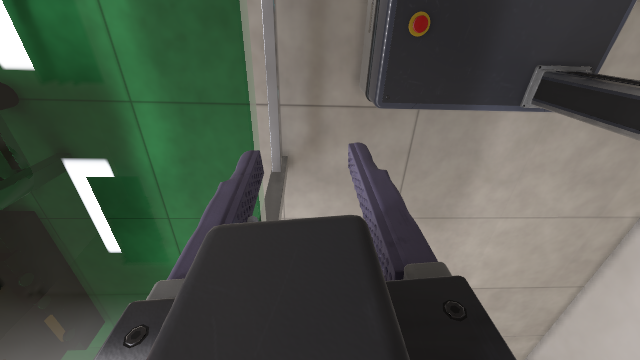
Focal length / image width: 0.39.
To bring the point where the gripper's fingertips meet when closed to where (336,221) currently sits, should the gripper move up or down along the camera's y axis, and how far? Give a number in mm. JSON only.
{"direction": "down", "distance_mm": 22}

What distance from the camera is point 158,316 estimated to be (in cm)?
5.8

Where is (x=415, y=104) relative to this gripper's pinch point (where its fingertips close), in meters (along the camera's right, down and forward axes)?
(0.255, -0.181, 0.506)

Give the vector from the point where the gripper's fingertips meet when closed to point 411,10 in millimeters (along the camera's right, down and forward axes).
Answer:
(209, -355, 401)

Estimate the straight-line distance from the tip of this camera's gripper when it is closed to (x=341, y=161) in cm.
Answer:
87.5

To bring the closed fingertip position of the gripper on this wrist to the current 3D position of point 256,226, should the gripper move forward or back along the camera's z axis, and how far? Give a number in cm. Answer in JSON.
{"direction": "back", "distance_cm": 11.9}

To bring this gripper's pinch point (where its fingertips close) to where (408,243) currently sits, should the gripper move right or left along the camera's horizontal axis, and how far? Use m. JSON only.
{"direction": "right", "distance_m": 0.039}

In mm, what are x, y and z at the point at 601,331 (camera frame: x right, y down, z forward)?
(1525, 821, 1416)

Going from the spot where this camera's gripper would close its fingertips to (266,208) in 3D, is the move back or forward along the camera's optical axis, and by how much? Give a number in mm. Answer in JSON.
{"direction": "forward", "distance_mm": 547}

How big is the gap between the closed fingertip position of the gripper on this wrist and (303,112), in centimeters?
79.8

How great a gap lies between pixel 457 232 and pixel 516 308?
32.38 inches

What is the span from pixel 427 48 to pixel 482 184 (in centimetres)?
75.4

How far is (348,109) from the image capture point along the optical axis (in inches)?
36.74

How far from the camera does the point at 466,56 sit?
621mm

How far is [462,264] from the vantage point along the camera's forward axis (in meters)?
1.369

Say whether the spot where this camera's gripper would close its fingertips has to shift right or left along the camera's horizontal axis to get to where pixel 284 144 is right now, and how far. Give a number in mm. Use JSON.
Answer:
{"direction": "left", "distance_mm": 125}

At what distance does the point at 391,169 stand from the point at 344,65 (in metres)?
0.444

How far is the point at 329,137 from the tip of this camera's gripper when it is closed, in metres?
0.830

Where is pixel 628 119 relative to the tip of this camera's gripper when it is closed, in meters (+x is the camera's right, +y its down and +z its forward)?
(0.557, -0.094, 0.296)

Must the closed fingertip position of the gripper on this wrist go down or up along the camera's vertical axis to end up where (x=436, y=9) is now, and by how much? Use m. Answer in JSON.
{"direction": "up", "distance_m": 0.358}
